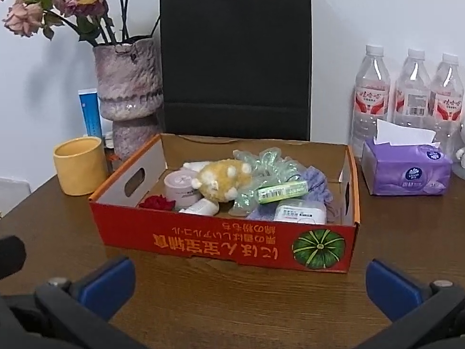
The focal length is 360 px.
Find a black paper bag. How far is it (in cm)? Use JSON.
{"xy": [234, 56], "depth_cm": 54.6}
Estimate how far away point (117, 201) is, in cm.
48.3
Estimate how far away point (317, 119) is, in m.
0.688
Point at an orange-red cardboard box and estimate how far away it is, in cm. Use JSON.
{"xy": [203, 242], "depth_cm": 40.9}
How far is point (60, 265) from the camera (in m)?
0.412
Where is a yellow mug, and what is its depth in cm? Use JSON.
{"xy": [79, 174], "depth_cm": 55.9}
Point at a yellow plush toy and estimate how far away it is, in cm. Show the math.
Pixel: (220, 183)
Endpoints: (207, 163), (238, 191)
Size in the image = √((238 - 207)² + (191 - 163)²) = 42 px
True size ≈ 5.7 cm
Depth = focal length · true size / size in the image = 360 · 5.7 / 42 = 48.9 cm
